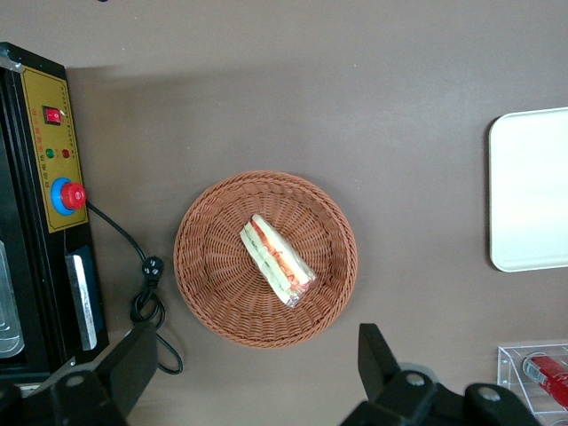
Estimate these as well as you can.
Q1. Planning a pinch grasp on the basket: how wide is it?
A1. 11.4 inches

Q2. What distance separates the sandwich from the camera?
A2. 19.6 inches

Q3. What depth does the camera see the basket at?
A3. 23.6 inches

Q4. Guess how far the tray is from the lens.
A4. 22.4 inches

